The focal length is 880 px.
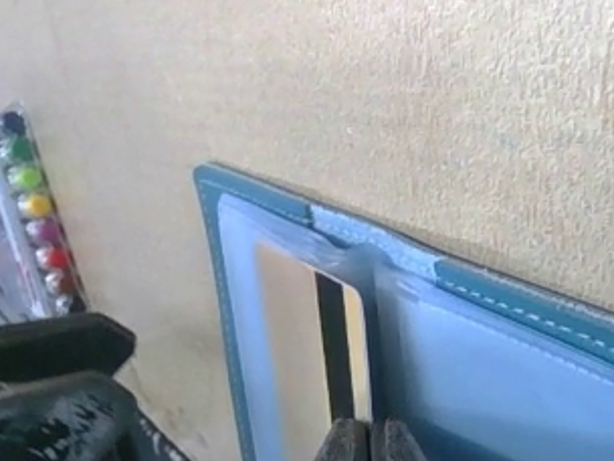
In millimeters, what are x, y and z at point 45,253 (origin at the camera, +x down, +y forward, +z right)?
(11, 405, -116)

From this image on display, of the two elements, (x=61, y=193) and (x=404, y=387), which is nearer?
(x=404, y=387)

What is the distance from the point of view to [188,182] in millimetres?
239

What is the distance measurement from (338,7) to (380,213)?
1.36 inches

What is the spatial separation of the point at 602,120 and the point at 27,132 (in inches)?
13.07

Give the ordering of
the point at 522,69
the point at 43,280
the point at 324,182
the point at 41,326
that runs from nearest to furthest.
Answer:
the point at 522,69
the point at 324,182
the point at 41,326
the point at 43,280

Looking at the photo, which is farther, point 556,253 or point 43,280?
point 43,280

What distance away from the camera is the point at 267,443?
219mm

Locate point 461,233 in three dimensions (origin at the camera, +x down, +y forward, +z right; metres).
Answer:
(0.001, 0.136, 0.024)

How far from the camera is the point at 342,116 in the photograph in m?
0.158

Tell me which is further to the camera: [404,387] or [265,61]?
[265,61]

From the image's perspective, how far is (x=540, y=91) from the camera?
0.113m

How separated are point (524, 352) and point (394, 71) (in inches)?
1.92

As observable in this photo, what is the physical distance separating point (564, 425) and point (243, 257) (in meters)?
0.103

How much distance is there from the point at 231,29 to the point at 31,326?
84 mm

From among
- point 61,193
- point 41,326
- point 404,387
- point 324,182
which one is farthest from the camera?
point 61,193

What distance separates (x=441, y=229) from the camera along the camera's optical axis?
5.50 inches

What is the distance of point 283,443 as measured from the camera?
20.9 cm

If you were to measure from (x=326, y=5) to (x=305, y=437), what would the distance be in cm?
9.3

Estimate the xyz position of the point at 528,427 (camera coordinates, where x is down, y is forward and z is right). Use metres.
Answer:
(0.028, 0.122, 0.032)

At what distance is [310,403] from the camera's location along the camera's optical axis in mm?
187

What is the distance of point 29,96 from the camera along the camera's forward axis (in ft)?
1.238

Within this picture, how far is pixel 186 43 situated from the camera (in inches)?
8.34
